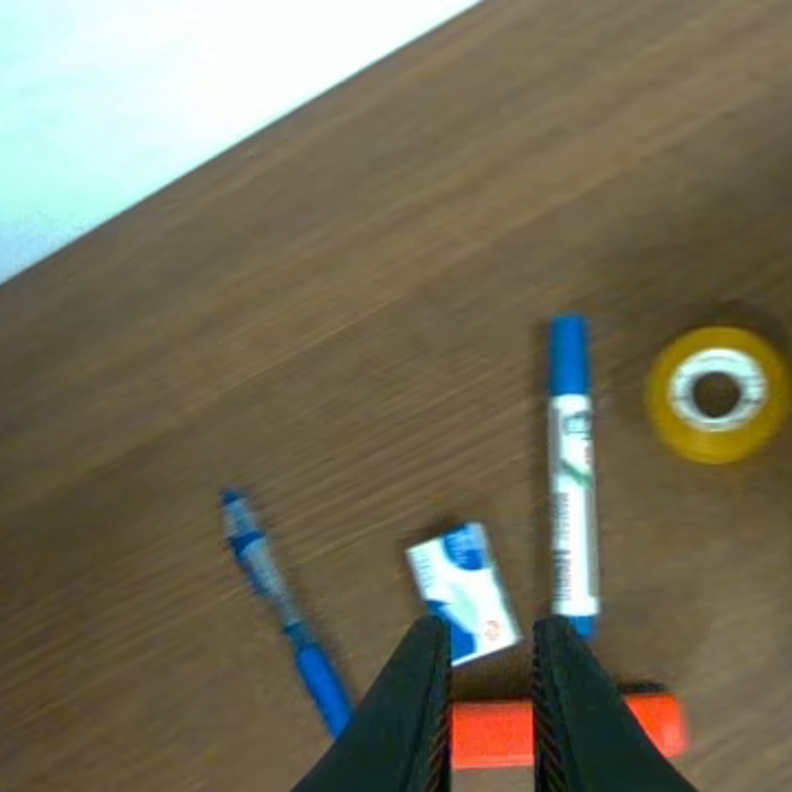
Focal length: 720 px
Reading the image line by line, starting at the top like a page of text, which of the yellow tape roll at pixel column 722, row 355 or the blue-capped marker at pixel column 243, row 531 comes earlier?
the yellow tape roll
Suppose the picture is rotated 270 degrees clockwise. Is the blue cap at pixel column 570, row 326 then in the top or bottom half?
top
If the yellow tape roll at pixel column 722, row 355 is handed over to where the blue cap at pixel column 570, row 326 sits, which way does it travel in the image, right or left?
left
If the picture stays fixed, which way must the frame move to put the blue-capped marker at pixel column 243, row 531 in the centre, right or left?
left
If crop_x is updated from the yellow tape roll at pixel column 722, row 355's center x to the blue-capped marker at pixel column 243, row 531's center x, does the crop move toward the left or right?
left
